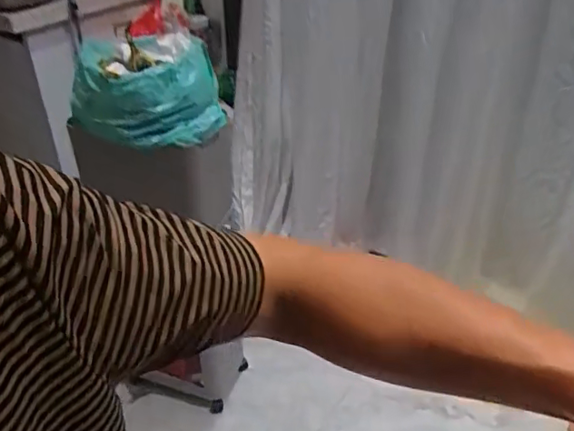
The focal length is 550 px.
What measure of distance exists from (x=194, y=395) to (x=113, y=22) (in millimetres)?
1191

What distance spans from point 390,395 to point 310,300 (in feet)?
3.80

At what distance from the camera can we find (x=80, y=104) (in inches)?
39.63

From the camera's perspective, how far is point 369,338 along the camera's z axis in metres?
0.36

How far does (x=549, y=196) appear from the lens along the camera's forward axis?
149.7 cm

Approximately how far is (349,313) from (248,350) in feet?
3.84

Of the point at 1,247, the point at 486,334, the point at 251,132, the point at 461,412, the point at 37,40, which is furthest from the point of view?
the point at 251,132

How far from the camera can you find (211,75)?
1.07 m

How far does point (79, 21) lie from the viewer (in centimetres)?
159.2

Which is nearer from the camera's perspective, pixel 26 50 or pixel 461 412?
pixel 461 412

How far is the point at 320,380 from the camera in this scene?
1429mm

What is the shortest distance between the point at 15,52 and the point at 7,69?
0.08 metres

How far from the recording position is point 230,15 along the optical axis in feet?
5.49

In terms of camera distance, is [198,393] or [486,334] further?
[198,393]

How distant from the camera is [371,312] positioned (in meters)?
0.36

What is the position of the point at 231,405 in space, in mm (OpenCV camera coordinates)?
(-144, 490, 1417)

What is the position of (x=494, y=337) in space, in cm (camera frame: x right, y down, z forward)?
(12.5, 7.3, 33.1)

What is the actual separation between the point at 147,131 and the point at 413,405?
95.1cm

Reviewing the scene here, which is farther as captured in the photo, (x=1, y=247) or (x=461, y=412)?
(x=461, y=412)

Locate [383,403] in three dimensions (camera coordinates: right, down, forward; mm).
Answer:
(245, 474, 1393)

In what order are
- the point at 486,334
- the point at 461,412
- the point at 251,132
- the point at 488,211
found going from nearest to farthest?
the point at 486,334 < the point at 461,412 < the point at 488,211 < the point at 251,132

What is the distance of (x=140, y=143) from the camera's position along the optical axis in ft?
3.34

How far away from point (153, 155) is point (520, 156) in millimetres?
996
